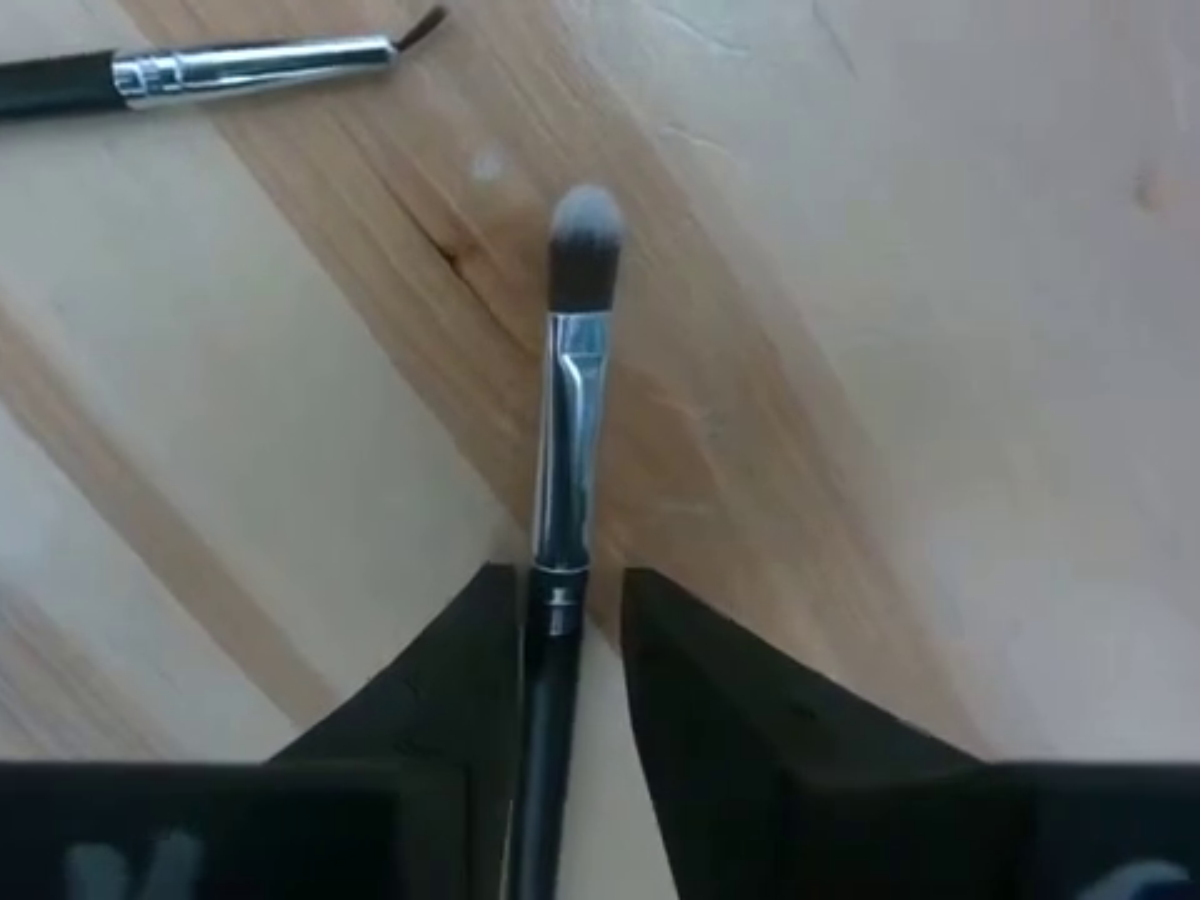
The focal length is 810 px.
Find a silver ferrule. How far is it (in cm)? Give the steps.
Position in the image: (198, 73)
Opposite edges: (113, 83), (393, 45)
Size in pixels = sqrt((393 - 113)**2 + (83 - 45)**2) = 283 px
Real size ~ 2.6 cm
Distance from the camera = focal length * real size / size in pixels = 810 * 2.6 / 283 = 7.4 cm
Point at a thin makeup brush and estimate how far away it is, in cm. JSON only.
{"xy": [108, 78], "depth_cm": 7.3}
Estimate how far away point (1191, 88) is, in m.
0.08
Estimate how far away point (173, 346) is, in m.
0.08
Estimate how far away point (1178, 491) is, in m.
0.09
